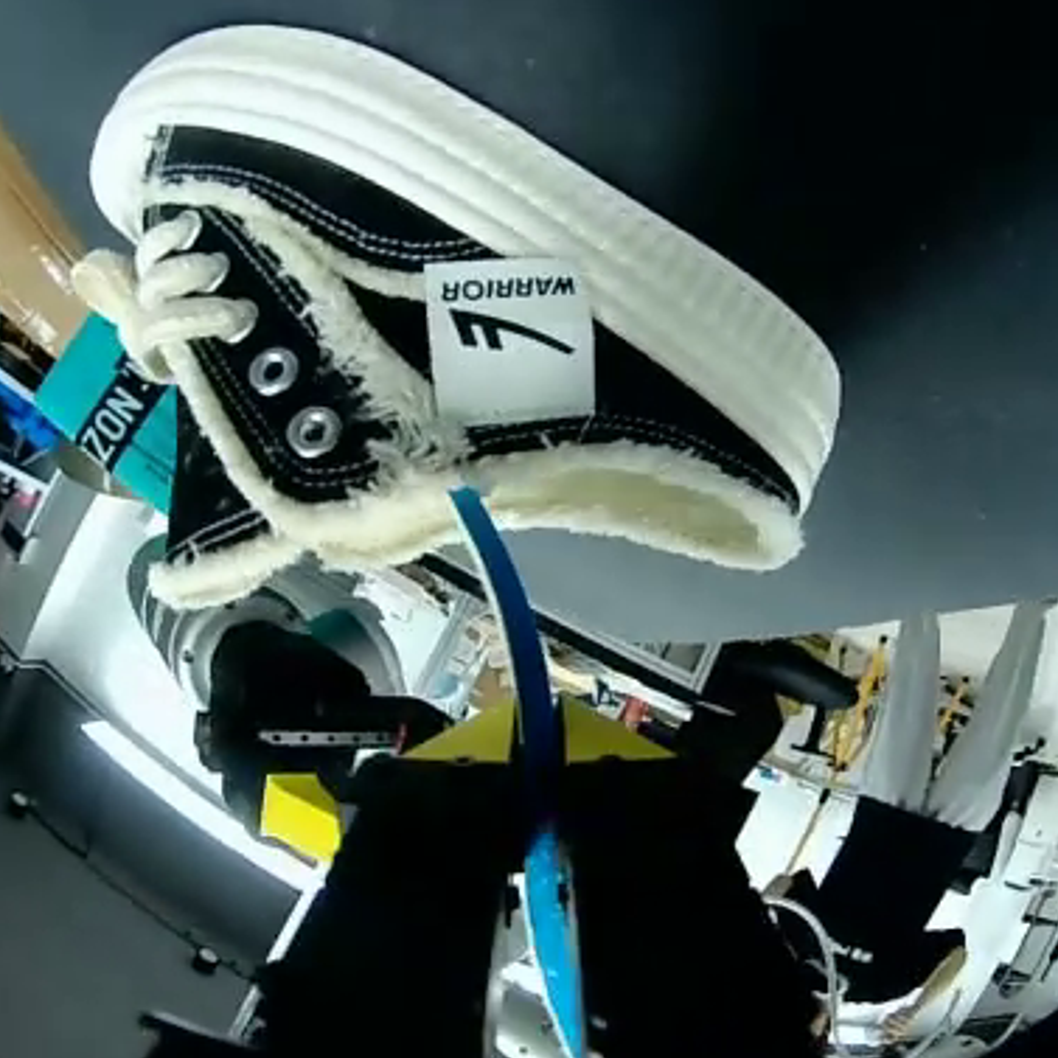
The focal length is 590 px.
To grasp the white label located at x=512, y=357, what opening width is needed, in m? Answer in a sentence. The white label located at x=512, y=357 has a width of 0.033m.
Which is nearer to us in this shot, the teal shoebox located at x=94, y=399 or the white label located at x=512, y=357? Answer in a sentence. Comparing how far the teal shoebox located at x=94, y=399 and the white label located at x=512, y=357 are from the camera, the nearer is the white label.
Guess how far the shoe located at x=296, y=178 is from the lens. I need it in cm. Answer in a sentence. The shoe located at x=296, y=178 is at a depth of 11.9cm.
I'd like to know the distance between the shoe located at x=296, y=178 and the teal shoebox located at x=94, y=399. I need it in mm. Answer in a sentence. The real-world distance between the shoe located at x=296, y=178 and the teal shoebox located at x=94, y=399 is approximately 460mm.
